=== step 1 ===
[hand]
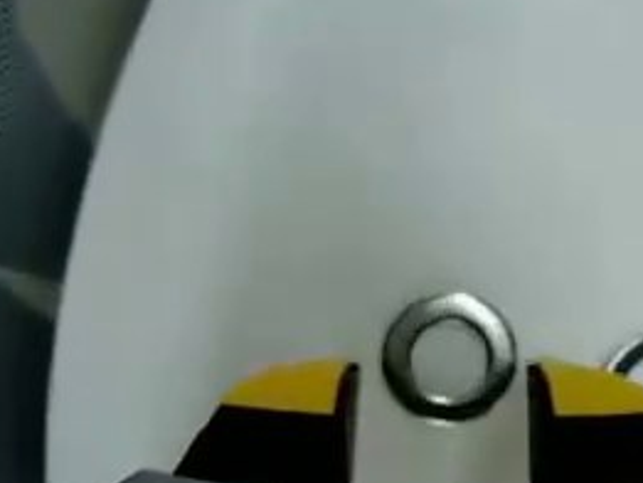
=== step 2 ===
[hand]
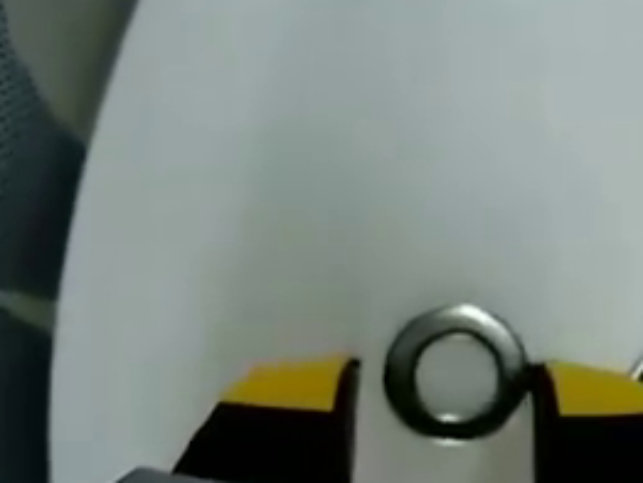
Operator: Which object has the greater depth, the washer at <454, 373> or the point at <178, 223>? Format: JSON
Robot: {"result": "point at <178, 223>"}
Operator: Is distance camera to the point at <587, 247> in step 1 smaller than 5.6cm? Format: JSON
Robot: {"result": false}
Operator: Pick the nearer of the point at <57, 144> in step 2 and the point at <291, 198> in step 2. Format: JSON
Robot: {"result": "point at <291, 198> in step 2"}
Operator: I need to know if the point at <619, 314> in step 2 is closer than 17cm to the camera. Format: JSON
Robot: {"result": true}
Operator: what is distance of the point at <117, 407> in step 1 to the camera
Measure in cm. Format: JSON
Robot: {"result_cm": 15.3}
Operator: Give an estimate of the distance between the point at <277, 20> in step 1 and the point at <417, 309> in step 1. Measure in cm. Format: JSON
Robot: {"result_cm": 10.3}
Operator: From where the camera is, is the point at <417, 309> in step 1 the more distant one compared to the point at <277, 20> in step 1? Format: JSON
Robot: {"result": false}
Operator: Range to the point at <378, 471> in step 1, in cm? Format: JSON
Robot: {"result_cm": 13.6}
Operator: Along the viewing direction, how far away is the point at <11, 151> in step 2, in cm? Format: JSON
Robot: {"result_cm": 15.7}
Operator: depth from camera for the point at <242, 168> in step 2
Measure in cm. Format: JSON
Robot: {"result_cm": 14.8}
